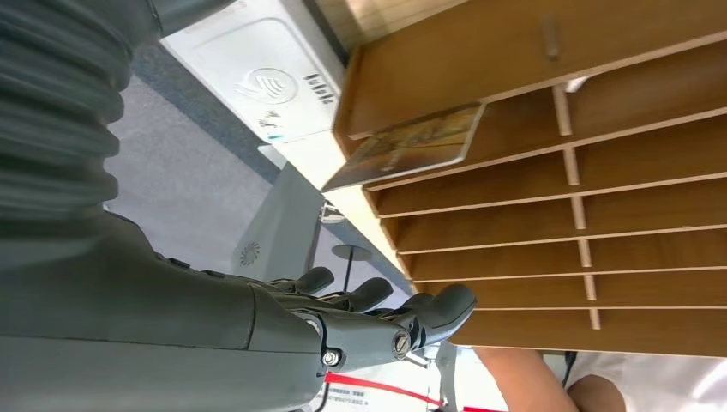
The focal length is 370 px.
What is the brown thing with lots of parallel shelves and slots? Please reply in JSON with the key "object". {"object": "wooden slotted shelf organizer"}
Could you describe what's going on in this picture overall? A dark grey robotic hand reaches in from the left beside a brown wooden unit with many slots. A thin card with a brownish picture sticks out of the unit, and a white box-like object with a curved-wave symbol is nearby. Part of a person is visible at the lower right, and the floor is grey.
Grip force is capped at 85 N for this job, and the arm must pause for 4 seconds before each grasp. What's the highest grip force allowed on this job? 85 N
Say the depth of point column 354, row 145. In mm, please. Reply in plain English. The depth at point column 354, row 145 is 196 millimetres.
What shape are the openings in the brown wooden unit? They are long, narrow rectangles.
